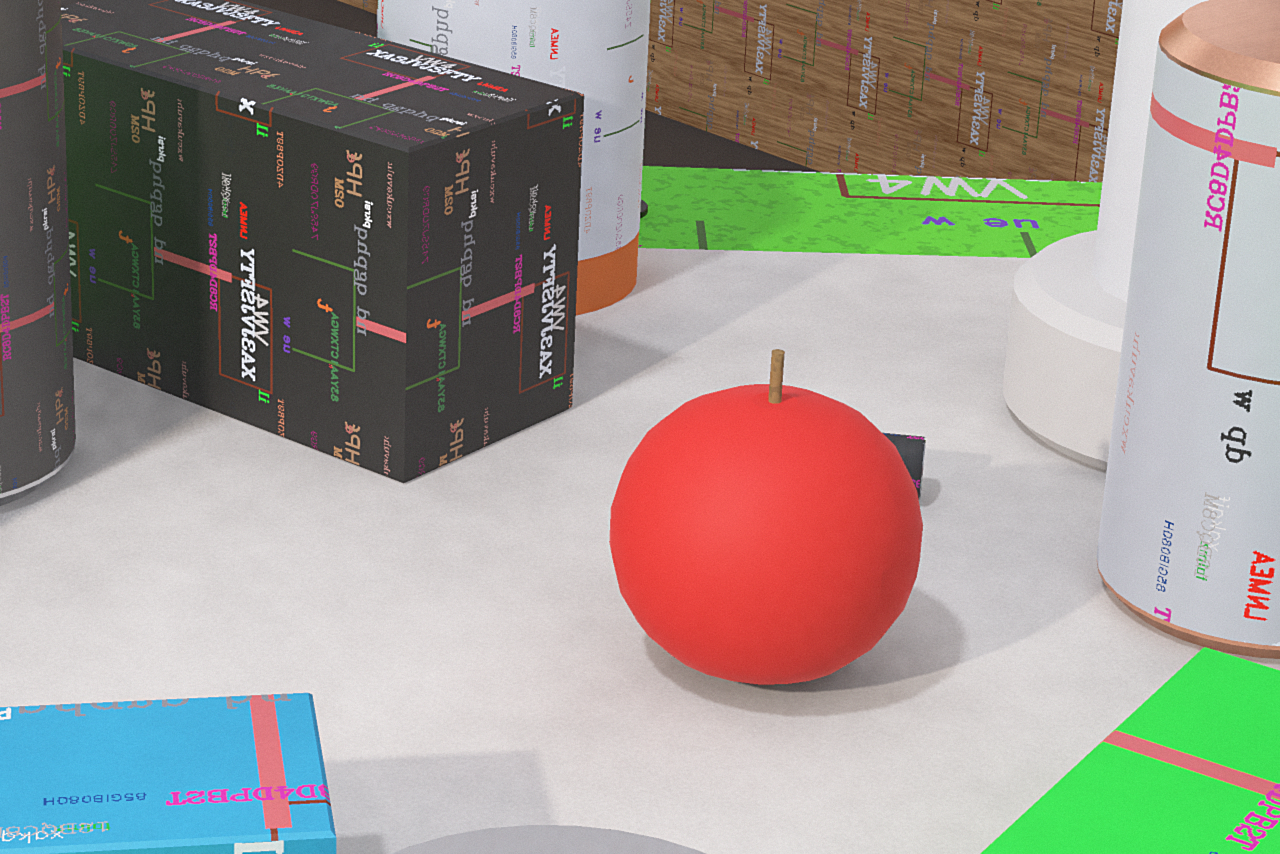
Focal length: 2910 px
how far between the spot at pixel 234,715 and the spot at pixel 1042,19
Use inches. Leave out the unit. 124.3
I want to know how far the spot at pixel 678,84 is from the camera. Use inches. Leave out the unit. 158.8
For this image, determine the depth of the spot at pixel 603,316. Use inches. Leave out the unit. 29.3
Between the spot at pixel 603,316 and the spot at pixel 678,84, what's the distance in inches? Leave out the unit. 130.7
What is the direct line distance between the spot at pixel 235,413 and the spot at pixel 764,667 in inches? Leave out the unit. 7.0
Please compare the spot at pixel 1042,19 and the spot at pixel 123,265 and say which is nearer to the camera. spot at pixel 123,265
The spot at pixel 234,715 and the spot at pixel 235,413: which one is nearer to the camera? spot at pixel 234,715
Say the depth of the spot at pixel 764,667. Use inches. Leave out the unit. 21.5
